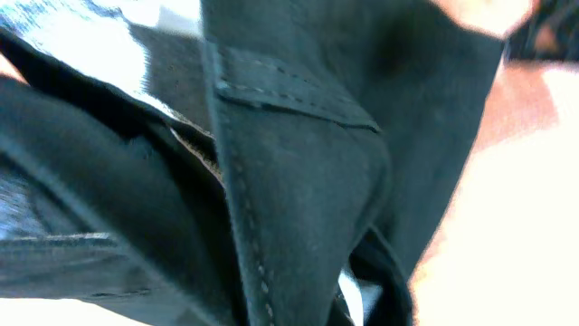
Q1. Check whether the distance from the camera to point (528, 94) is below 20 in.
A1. yes

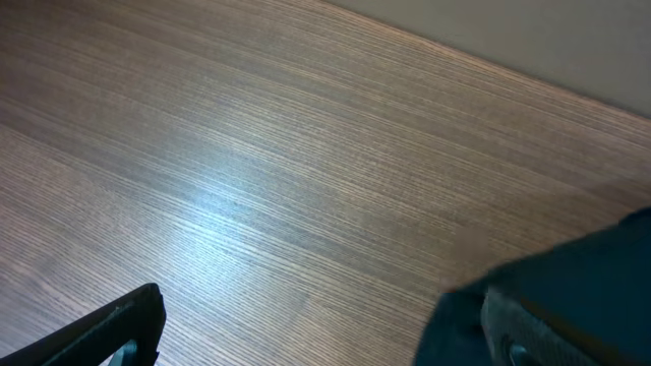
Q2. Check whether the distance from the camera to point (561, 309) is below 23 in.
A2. yes

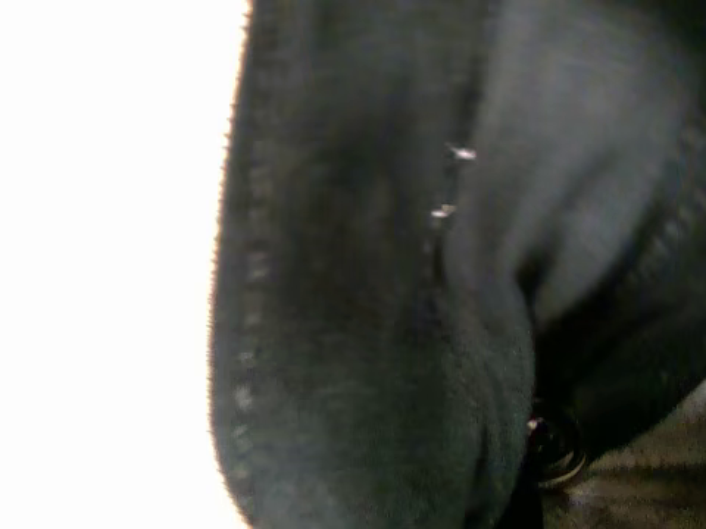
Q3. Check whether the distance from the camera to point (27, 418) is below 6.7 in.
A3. yes

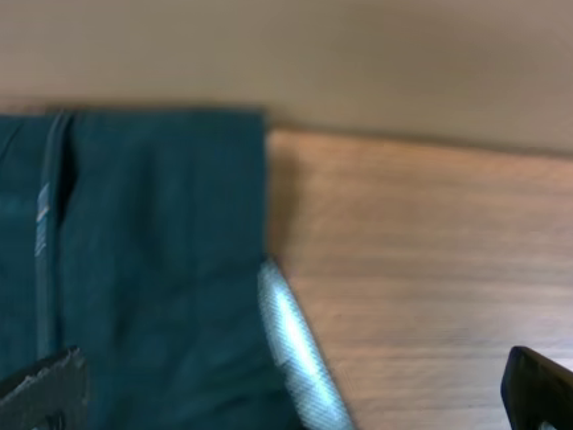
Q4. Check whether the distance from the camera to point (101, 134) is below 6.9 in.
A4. no

